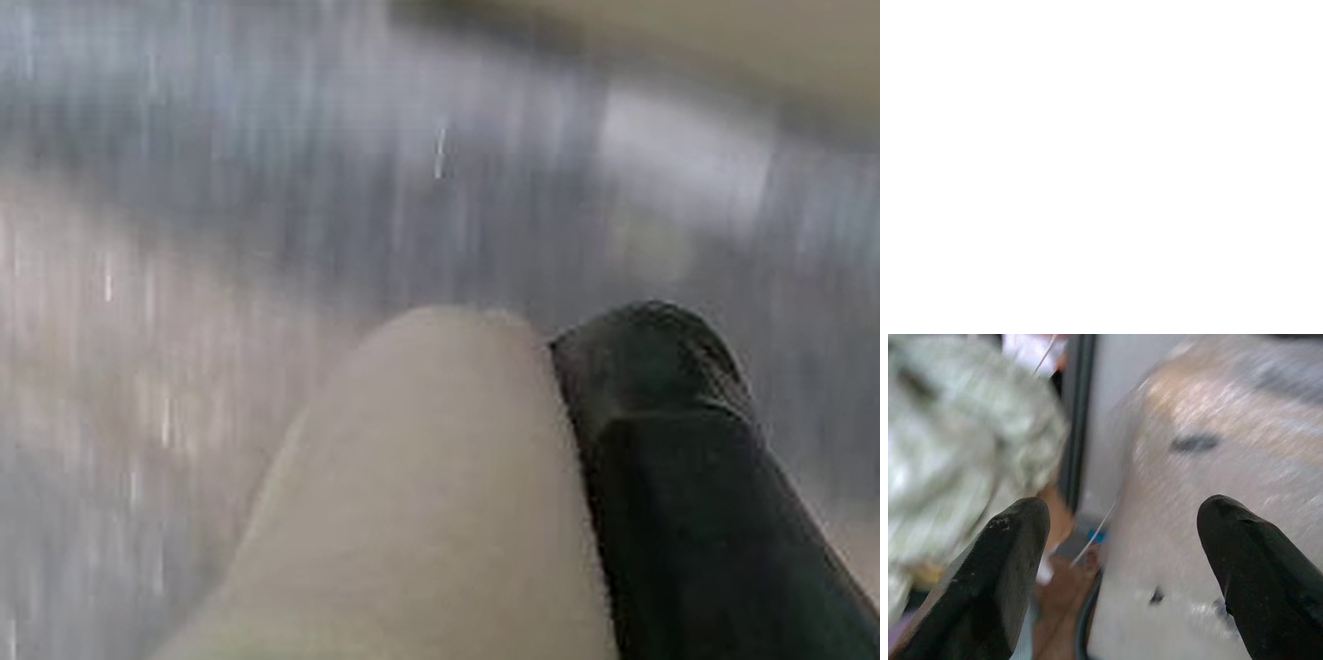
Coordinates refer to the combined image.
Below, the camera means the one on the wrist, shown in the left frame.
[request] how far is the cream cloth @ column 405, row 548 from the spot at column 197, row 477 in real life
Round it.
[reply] About 20 cm, straight-line.
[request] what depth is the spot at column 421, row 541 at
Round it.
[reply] 6 cm from the camera.
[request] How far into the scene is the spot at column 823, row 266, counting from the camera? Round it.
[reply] I'd say 26 cm.
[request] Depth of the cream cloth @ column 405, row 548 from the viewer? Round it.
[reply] The cream cloth @ column 405, row 548 sits about 6 cm away.
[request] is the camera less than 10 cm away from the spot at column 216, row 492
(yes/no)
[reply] No
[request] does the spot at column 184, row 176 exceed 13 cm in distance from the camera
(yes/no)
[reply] Yes
